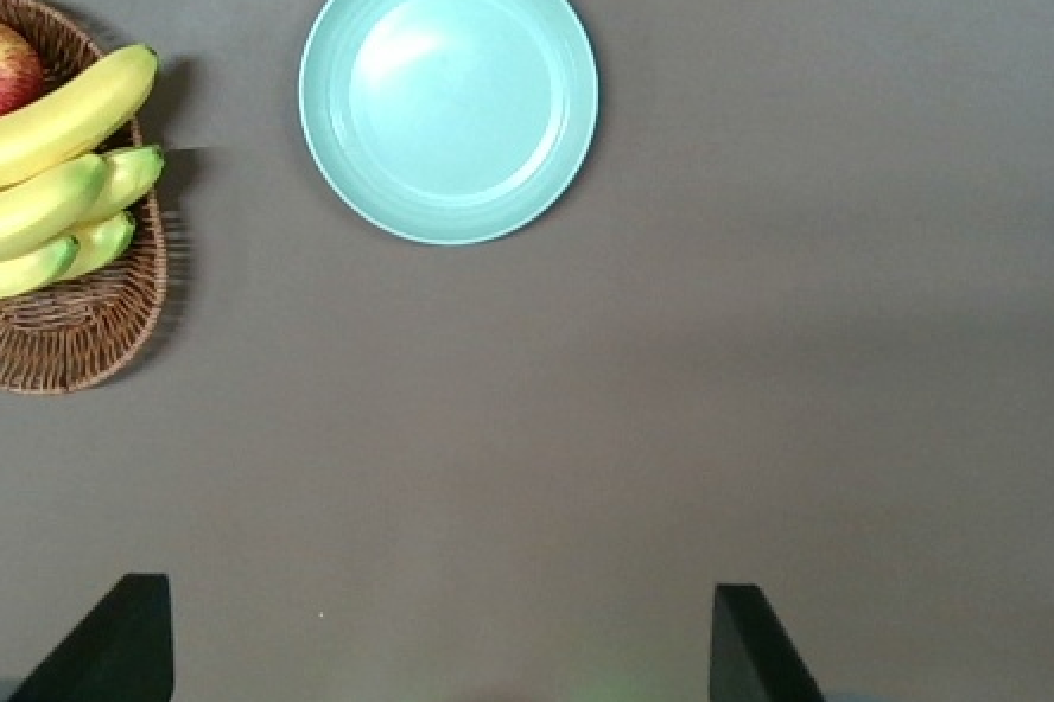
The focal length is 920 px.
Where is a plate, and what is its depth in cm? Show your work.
Pixel: (447, 91)
Endpoints: (297, 93), (599, 93)
Span in pixels = 599 − 297 = 302 px
Actual span ≈ 20.0 cm
Distance from the camera = focal length × actual span ÷ span in pixels = 920 × 20.0 ÷ 302 = 60.9 cm
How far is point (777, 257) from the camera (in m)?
0.655
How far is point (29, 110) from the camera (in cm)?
56.7
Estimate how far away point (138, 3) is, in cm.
62.5
